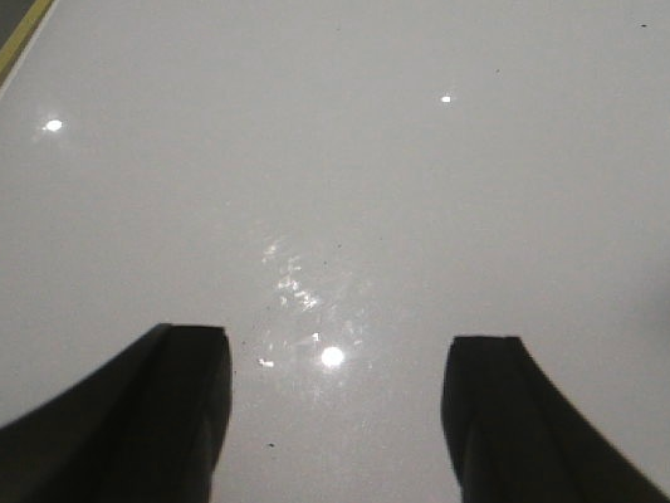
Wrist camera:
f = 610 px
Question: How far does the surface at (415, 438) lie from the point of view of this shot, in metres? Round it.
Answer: 0.35 metres or so.

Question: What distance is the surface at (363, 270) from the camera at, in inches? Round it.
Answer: Roughly 17 inches.

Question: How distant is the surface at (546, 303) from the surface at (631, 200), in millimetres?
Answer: Best guess: 122 millimetres.

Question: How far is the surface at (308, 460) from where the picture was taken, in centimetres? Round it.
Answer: Maybe 34 centimetres.

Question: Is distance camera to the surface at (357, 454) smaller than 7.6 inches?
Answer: no

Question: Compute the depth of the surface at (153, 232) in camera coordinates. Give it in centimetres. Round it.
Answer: The camera is 46 centimetres from the surface at (153, 232).

